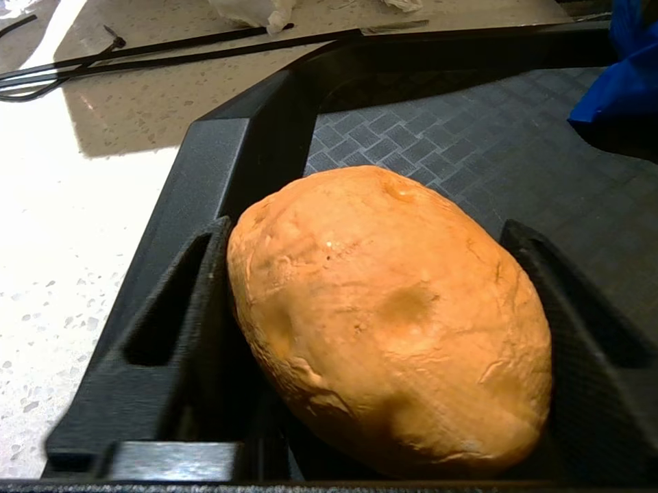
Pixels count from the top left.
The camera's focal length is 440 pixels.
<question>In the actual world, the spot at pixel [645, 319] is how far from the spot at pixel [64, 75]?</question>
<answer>309 mm</answer>
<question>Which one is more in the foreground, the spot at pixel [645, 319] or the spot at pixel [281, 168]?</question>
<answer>the spot at pixel [645, 319]</answer>
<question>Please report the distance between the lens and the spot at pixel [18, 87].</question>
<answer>263 mm</answer>
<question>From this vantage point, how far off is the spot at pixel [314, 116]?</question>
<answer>199 mm</answer>
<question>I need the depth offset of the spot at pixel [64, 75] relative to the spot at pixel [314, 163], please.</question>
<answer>74 mm</answer>
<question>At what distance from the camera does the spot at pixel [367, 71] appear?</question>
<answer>205 mm</answer>
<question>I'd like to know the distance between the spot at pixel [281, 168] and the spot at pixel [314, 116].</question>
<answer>43 mm</answer>
